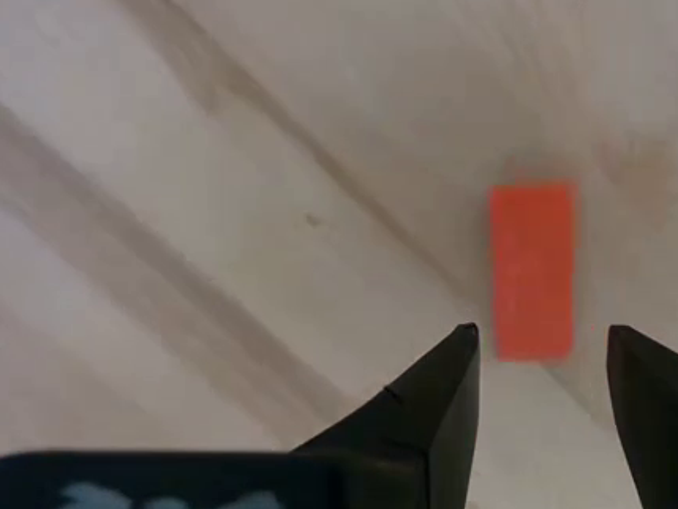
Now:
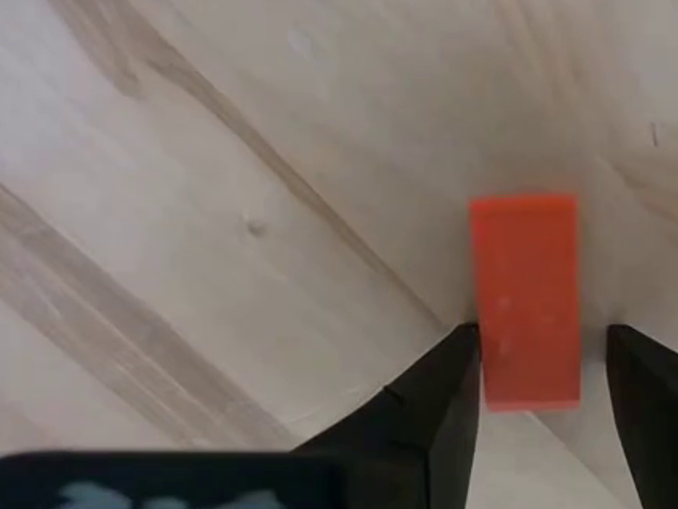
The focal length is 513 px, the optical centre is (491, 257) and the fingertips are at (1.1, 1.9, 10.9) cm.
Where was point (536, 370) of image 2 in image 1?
[537, 323]
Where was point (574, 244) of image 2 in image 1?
[567, 220]
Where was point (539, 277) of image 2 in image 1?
[540, 248]
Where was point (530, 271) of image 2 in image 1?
[533, 243]
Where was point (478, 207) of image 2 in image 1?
[494, 194]
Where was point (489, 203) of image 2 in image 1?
[503, 190]
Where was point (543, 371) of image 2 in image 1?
[543, 328]
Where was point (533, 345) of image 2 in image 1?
[535, 303]
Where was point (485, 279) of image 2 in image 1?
[500, 251]
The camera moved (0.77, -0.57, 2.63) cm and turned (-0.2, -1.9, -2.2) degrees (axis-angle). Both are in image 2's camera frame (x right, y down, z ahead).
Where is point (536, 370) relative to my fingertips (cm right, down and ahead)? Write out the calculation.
Match in image 1: (537, 323)
Lens distortion: small
Corrected for the turn = (537, 323) rotated by (0.2, 1.9, 2.2) degrees = (552, 323)
Shift in y = 323 - 370 = -47 px
Pixels from centre = 323 - 257 = 66 px
Depth = (focal length · move down - pixels from centre · move ahead) / shift = (513 · (-0.57) - 66 · 2.63) / (-47) = (-292.41 - 173.58) / (-47) = -465.99 / (-47) = 9.9 cm
Right of the camera = (x - centre x) · depth / focal length = (536 - 491) · 9.9 / 513 = 0.9 cm
Down from the camera = (y - centre y) · depth / focal length = (370 - 257) · 9.9 / 513 = 2.2 cm
Offset = (right, down, depth) - fingertips = (0.9, 2.2, 9.9) - (1.1, 1.9, 10.9) = (-0.2, 0.3, -1.0) cm
Between the fingers? yes
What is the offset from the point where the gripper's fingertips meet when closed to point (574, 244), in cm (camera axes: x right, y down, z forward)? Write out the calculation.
Match in image 1: (567, 220)
Lens distortion: small
Corrected for the turn = (567, 220) rotated by (0.2, 1.9, 2.2) degrees = (586, 221)
Shift in y = 221 - 244 = -23 px
Pixels from centre = 221 - 257 = -36 px
Depth = (focal length · move down - pixels from centre · move ahead) / shift = (513 · (-0.57) - (-36) · 2.63) / (-23) = (-292.41 - (-94.68)) / (-23) = -197.73 / (-23) = 8.6 cm
Right of the camera = (x - centre x) · depth / focal length = (574 - 491) · 8.6 / 513 = 1.4 cm
Down from the camera = (y - centre y) · depth / focal length = (244 - 257) · 8.6 / 513 = -0.2 cm
Offset = (right, down, depth) - fingertips = (1.4, -0.2, 8.6) - (1.1, 1.9, 10.9) = (0.3, -2.1, -2.3) cm
Between the fingers? no
